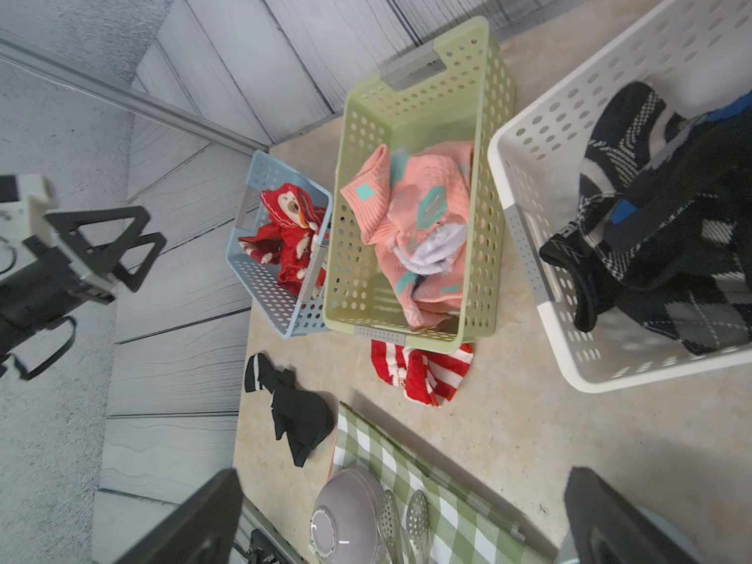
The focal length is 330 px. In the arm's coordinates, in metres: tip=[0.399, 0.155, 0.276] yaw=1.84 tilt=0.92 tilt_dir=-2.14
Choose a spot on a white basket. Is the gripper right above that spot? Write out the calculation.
White basket: at (737, 26)
Spot straight below the gripper: (606, 392)
Gap right in the picture ≈ 0.107 m
Gap up in the picture ≈ 0.244 m
Picture right, in the arm's axes = (cos(yaw), sin(yaw)) = (cos(1.84), sin(1.84)) = (-0.266, 0.964)
Picture up, in the arm's axes = (-sin(yaw), cos(yaw)) = (-0.964, -0.266)
Move = gap right × picture right + gap up × picture up = 0.107 × (-0.266, 0.964) + 0.244 × (-0.964, -0.266) = (-0.264, 0.038) m
New position = tip + move = (0.399, 0.155) + (-0.264, 0.038) = (0.135, 0.193) m
Length of the move = √((-0.264)² + 0.038²) = 0.267 m
Lined up (within 0.02 m)? 0.267 ≥ 0.02, so no
